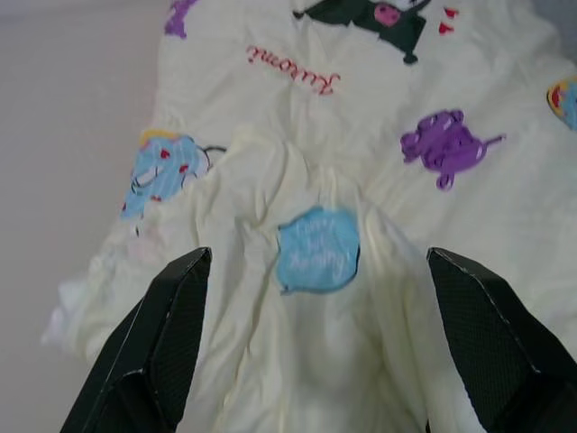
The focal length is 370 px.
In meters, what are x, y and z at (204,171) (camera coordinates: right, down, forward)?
(-0.101, -0.048, 0.444)

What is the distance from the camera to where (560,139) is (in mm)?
389

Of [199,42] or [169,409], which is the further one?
[199,42]

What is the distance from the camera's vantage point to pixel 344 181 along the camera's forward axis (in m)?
0.33

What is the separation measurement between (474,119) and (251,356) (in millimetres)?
358

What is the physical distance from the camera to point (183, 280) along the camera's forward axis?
0.09 meters

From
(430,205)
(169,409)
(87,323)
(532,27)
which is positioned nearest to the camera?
(169,409)

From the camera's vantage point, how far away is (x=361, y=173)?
0.43 m

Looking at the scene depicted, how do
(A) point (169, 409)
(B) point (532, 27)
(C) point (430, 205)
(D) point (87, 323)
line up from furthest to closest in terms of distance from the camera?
(B) point (532, 27) > (C) point (430, 205) > (D) point (87, 323) > (A) point (169, 409)

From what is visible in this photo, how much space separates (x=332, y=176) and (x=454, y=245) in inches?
5.60

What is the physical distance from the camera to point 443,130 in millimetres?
425

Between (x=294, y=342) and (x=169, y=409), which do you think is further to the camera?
(x=294, y=342)

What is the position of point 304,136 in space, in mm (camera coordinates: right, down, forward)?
(21, -95, 466)

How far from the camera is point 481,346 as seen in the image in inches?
3.25

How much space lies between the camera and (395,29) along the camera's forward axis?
20.24 inches

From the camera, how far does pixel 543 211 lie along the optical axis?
35.5cm

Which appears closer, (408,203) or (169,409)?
(169,409)

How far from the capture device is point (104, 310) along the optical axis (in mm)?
270

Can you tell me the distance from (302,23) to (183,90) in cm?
20.4

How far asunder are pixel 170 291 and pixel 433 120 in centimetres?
42.5

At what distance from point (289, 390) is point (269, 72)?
1.319 ft

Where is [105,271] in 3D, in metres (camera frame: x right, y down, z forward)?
(-0.140, 0.046, 0.282)

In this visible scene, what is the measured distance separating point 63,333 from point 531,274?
39.8 cm
